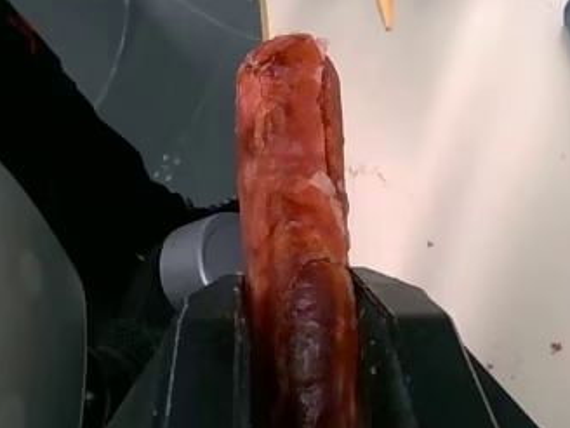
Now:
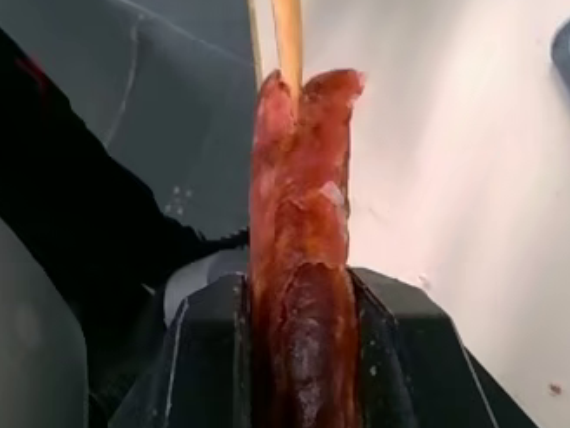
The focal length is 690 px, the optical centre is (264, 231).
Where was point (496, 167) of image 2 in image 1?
[503, 130]
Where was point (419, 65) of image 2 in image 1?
[429, 27]
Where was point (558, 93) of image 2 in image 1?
[568, 58]
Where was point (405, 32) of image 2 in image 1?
out of view
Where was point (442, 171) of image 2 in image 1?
[449, 133]
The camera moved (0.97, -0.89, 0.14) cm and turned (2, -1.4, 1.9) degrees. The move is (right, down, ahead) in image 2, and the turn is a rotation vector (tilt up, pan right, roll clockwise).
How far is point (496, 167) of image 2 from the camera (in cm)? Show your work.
Same point in image 1: (503, 130)
Lens distortion: small
Without the rotation = (503, 130) rotated by (-2, 1.4, -1.9) degrees = (518, 146)
Disparity in x = 518 - 496 = 22 px
Pixels from centre = 518 - 264 = 254 px
Depth = (focal length * move right - pixels from centre * move ahead) / disparity = (690 * 0.97 - 254 * 0.14) / 22 = (669.3 - 35.56) / 22 = 633.74 / 22 = 28.8 cm
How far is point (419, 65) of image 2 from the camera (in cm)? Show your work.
Same point in image 1: (429, 27)
Lens distortion: small
Without the rotation = (429, 27) rotated by (-2, 1.4, -1.9) degrees = (439, 46)
Disparity in x = 439 - 419 = 20 px
Pixels from centre = 439 - 264 = 175 px
Depth = (focal length * move right - pixels from centre * move ahead) / disparity = (690 * 0.97 - 175 * 0.14) / 20 = (669.3 - 24.5) / 20 = 644.8 / 20 = 32.2 cm
